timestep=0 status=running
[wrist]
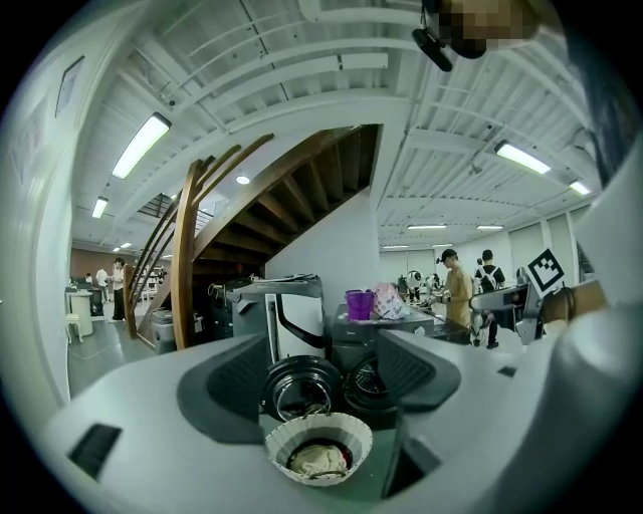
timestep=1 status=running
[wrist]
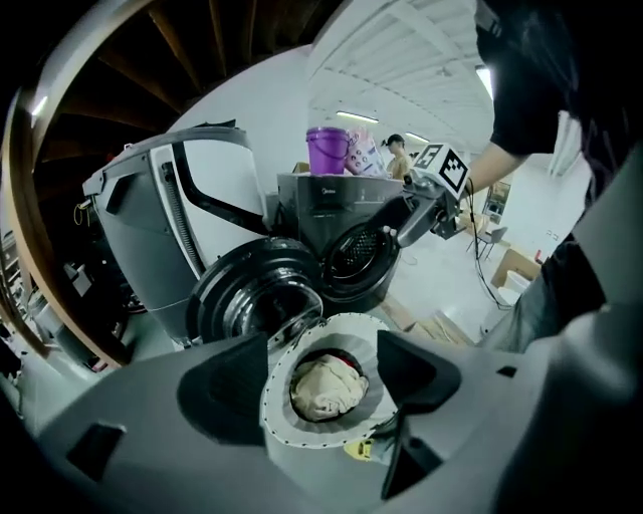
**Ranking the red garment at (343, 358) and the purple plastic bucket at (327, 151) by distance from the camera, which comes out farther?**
red garment

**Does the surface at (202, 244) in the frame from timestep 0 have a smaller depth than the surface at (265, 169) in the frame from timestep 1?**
Yes

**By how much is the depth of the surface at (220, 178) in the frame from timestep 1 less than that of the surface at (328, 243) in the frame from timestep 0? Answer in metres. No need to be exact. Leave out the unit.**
1.9

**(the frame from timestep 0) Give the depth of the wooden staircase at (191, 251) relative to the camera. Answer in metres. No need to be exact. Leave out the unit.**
1.2

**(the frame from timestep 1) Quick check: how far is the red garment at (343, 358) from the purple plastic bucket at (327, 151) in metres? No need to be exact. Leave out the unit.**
0.9

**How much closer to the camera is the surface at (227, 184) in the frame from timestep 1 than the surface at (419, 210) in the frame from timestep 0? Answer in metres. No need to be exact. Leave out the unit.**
2.7

